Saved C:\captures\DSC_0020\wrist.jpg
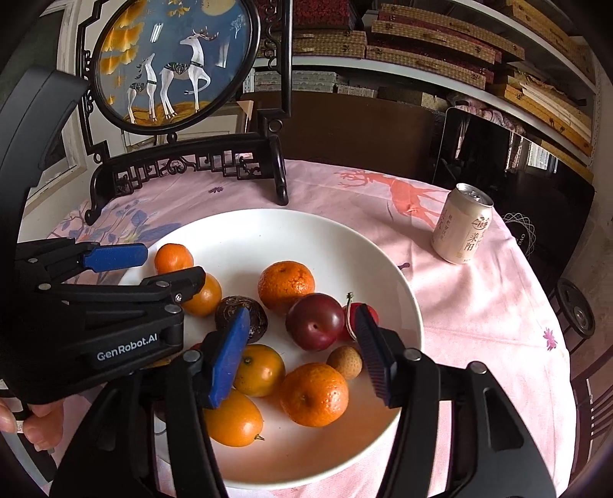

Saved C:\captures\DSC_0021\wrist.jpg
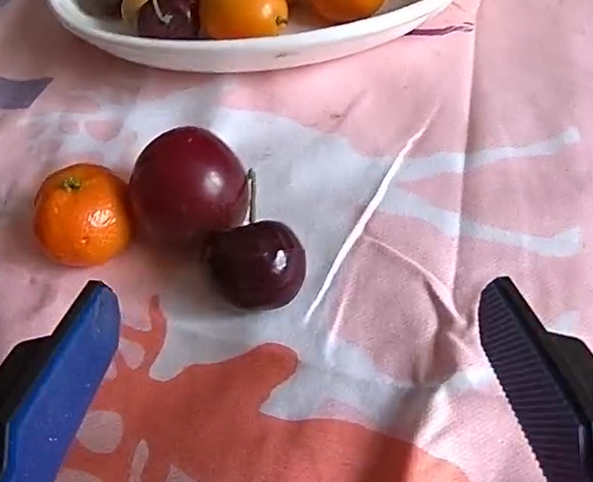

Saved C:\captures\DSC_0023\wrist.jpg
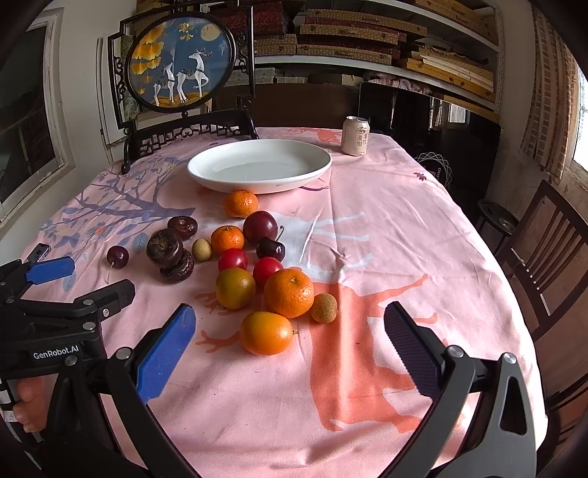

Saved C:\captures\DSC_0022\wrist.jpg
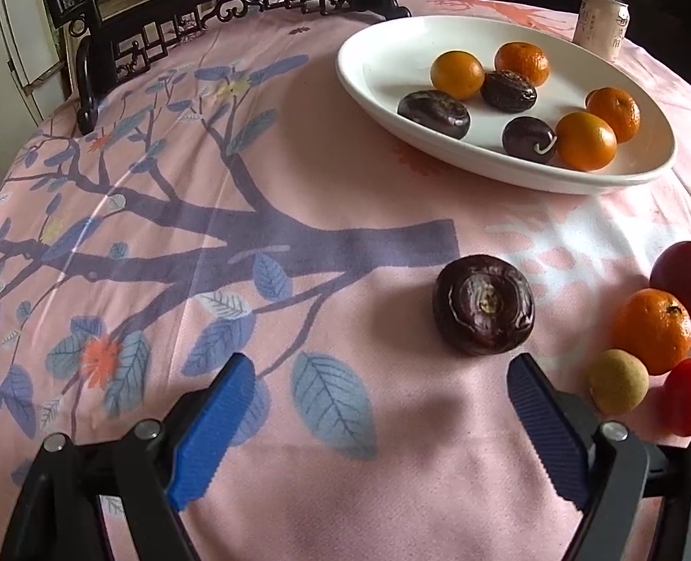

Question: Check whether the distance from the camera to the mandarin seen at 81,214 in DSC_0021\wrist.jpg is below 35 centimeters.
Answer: yes

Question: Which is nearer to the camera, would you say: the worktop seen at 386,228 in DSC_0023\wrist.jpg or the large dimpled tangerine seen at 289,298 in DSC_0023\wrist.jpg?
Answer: The large dimpled tangerine is in front.

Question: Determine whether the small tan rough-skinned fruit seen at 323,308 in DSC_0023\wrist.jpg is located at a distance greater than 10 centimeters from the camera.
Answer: yes

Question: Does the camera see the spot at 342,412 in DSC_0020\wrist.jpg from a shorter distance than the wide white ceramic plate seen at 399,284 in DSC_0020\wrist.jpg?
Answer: yes

